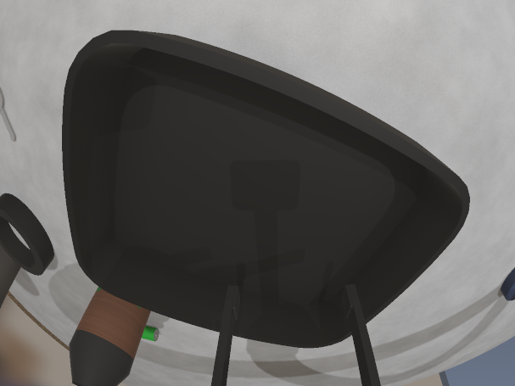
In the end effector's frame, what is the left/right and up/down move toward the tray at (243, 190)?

Left: 3.0 centimetres; up: 4.5 centimetres.

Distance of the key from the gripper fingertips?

26.9 centimetres.

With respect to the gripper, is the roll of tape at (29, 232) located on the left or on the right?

Left.

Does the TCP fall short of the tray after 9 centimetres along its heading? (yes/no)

No.

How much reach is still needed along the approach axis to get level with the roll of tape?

2.7 centimetres.

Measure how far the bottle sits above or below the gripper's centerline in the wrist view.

Down: 3.5 centimetres.

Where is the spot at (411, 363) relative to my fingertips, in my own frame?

Right: 25.8 centimetres; down: 34.3 centimetres; forward: 6.0 centimetres.

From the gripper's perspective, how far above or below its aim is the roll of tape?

Up: 0.4 centimetres.

